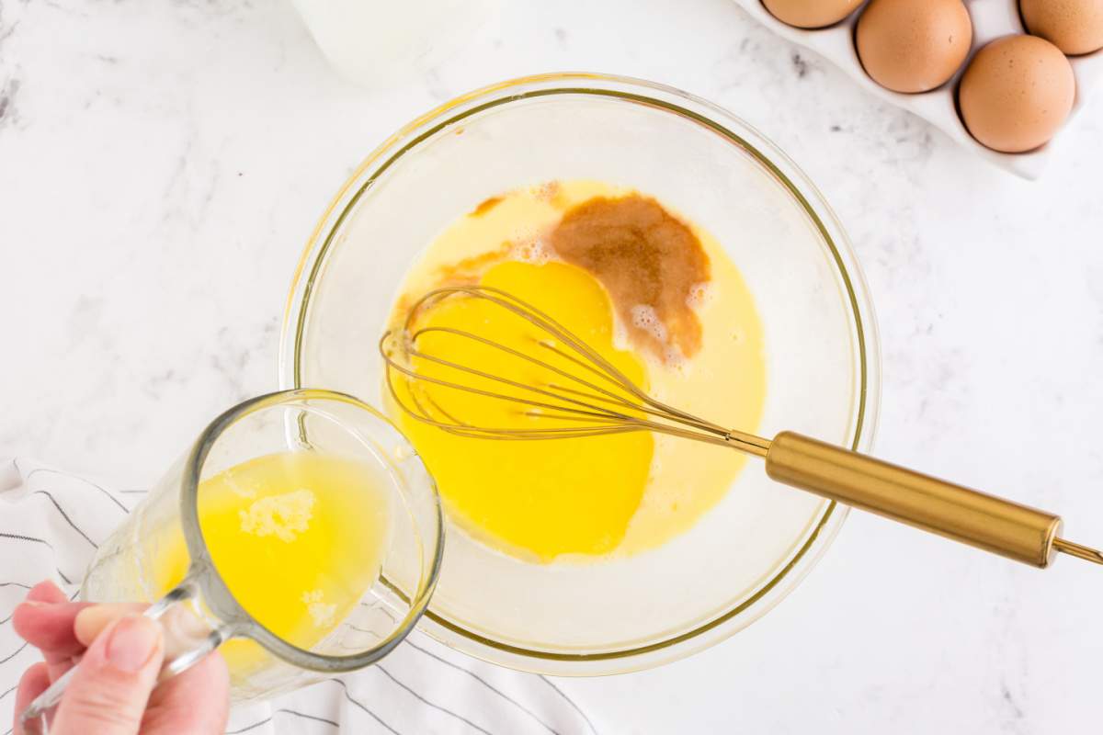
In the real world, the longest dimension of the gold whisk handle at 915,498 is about 10.5cm.
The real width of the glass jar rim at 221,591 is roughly 8.7cm.
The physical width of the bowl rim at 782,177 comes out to 22.6cm.
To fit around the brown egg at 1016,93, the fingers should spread 4.3cm.
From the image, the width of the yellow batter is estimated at 14.6cm.
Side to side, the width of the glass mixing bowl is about 23.0cm.
